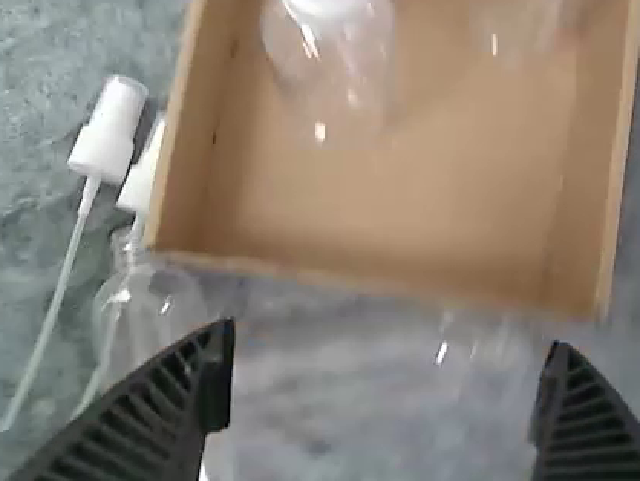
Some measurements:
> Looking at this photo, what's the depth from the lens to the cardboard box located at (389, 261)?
27.8 centimetres.
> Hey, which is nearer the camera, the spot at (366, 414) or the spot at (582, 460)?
The spot at (582, 460).
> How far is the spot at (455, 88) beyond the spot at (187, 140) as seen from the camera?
4.0 centimetres.
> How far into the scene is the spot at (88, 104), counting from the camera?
29.6 centimetres.
